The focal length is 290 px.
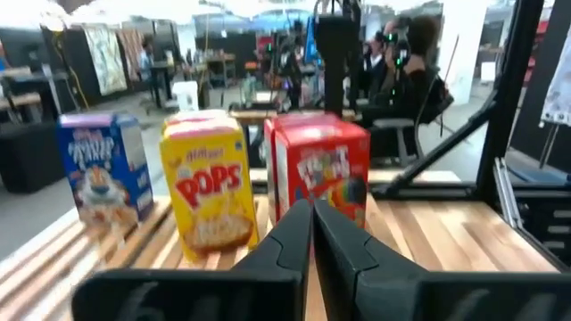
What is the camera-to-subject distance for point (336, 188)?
247 mm

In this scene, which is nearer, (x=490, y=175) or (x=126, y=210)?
(x=126, y=210)

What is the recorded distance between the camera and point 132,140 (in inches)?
12.83

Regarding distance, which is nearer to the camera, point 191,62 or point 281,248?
point 281,248

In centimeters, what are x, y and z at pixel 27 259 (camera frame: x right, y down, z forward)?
(-26.5, 9.8, 29.1)

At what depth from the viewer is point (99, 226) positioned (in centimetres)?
34.2

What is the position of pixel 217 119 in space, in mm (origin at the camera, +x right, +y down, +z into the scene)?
(-75, -47, 310)

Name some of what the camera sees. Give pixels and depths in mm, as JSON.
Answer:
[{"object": "blue box", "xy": [102, 174], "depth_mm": 323}, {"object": "yellow box", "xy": [210, 186], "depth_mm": 264}, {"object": "red box", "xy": [318, 174], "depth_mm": 238}]

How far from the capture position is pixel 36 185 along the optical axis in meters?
2.70

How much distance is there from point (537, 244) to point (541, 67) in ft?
11.26

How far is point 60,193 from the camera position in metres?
2.68

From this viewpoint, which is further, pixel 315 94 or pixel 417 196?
pixel 315 94

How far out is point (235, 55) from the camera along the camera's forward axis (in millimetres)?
5201

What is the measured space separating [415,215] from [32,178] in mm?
3351

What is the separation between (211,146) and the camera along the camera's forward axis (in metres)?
0.26

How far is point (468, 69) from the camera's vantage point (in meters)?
4.13

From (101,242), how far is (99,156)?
9.4 cm

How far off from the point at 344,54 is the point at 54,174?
134.68 inches
